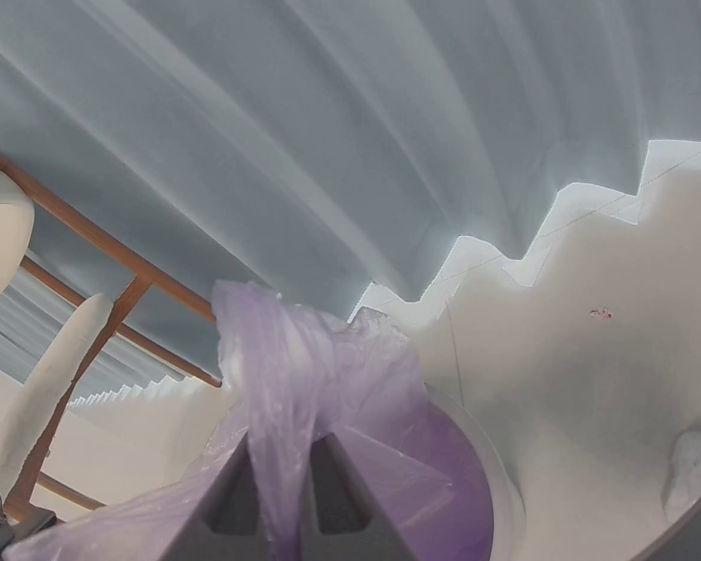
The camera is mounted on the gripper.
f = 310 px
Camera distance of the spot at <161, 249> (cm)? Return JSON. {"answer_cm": 49.0}
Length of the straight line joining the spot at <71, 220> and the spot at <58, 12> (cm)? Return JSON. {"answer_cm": 31.3}
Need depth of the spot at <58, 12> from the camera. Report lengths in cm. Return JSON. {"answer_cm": 20.2}
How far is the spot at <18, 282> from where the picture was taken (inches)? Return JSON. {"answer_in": 22.3}
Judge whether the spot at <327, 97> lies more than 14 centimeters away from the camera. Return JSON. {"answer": true}
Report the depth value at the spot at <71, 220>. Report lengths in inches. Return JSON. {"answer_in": 13.0}
